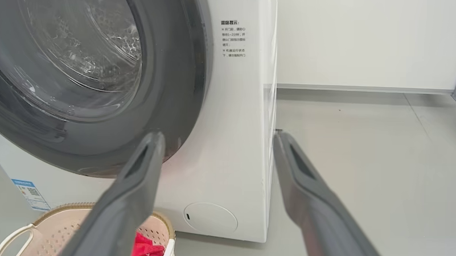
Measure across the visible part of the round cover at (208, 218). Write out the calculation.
Actual size ≈ 10.6 cm
Opposite edges: (183, 216), (237, 222)
Size in pixels = √((237 − 183)² + (222 − 216)²) = 54 px
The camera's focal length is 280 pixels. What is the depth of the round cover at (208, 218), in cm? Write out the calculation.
Depth = focal length × actual size / size in pixels = 280 × 10.6 / 54 = 55.0 cm
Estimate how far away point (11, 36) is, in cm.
45.1
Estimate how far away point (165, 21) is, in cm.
29.3
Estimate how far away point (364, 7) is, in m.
0.771
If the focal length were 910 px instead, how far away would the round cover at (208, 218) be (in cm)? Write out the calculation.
Depth = focal length × actual size / size in pixels = 910 × 10.6 / 54 = 178.6 cm
